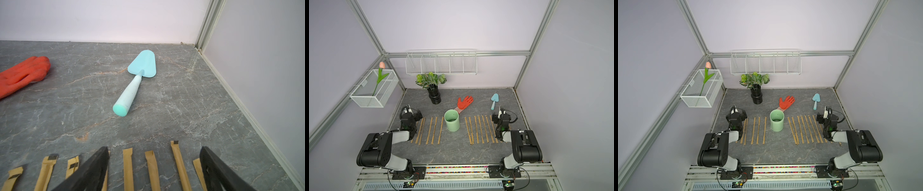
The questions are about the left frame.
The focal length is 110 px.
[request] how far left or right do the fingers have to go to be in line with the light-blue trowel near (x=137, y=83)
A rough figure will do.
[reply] 4 cm to the left or so.
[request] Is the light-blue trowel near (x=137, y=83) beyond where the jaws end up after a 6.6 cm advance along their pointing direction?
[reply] yes
